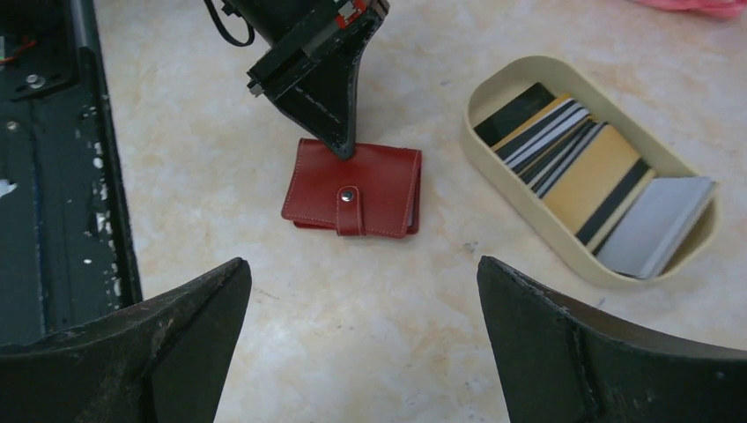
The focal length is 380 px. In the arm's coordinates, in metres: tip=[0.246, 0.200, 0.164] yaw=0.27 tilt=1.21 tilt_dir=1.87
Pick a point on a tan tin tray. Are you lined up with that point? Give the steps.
Tan tin tray: pixel (533, 70)
Spot straight below the gripper: (382, 307)
Gap right in the image ~ 0.128 m
Gap up in the image ~ 0.186 m
Image right, in the arm's axes = (cos(yaw), sin(yaw)) = (cos(0.27), sin(0.27)) = (0.964, 0.267)
Image up, in the arm's axes = (-sin(yaw), cos(yaw)) = (-0.267, 0.964)
Move = gap right * image right + gap up * image up = 0.128 * (0.964, 0.267) + 0.186 * (-0.267, 0.964) = (0.074, 0.213) m
New position = tip + move = (0.246, 0.200) + (0.074, 0.213) = (0.320, 0.413) m
Distance to move = sqrt(0.074**2 + 0.213**2) = 0.225 m
Lined up (within 0.02 m)? 0.225 >= 0.02, so no
